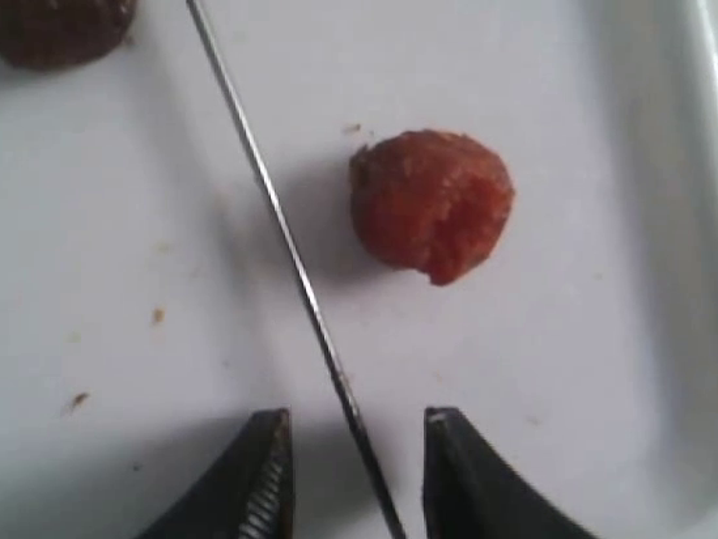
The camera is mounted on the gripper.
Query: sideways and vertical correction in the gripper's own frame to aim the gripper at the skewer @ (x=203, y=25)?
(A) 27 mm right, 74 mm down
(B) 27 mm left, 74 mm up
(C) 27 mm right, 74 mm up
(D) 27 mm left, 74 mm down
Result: B
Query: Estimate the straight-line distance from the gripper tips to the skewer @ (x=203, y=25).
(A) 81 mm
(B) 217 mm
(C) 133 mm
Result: A
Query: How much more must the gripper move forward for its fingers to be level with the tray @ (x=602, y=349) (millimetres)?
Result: 17 mm
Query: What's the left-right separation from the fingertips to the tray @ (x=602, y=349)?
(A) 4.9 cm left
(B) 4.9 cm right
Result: B
